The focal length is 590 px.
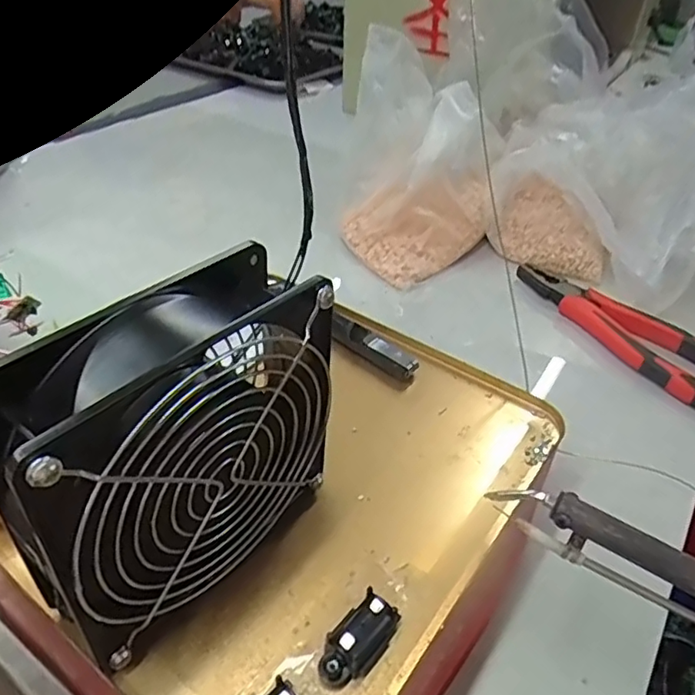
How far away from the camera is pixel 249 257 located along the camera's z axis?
0.747 feet

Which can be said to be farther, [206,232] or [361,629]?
[206,232]

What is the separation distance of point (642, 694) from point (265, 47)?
40.72 inches

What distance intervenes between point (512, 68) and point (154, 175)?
0.42 meters

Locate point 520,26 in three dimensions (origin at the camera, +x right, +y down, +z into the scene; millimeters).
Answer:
(171, -317, 580)

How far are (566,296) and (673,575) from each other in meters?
0.31

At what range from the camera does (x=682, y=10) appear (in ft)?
4.42

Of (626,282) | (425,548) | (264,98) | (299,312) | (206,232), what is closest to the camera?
(299,312)

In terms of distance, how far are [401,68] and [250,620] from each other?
551 millimetres

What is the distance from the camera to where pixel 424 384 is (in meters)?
0.35

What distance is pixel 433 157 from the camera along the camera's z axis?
559 mm

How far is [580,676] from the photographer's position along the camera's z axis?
28.1cm

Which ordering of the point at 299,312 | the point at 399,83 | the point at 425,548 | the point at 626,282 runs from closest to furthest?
the point at 299,312 → the point at 425,548 → the point at 626,282 → the point at 399,83

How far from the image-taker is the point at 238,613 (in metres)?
0.24

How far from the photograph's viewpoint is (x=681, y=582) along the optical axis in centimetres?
22.6

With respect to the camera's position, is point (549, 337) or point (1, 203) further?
point (1, 203)

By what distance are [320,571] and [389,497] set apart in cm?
4.9

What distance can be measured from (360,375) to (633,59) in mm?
1094

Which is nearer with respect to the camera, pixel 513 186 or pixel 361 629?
pixel 361 629

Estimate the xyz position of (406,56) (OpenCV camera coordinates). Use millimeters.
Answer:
(61, -300, 605)

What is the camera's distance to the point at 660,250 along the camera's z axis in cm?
48.6

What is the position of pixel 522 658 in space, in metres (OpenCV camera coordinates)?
(0.085, 0.151, 0.285)

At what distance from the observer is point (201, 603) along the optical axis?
0.24m
